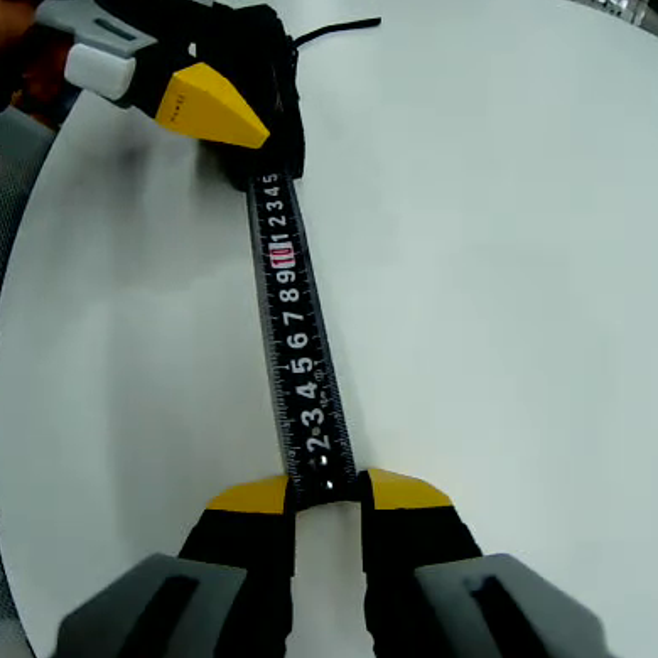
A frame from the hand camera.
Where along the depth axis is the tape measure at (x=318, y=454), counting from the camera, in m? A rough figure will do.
~0.11 m
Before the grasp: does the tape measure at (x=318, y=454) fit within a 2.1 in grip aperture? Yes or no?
yes
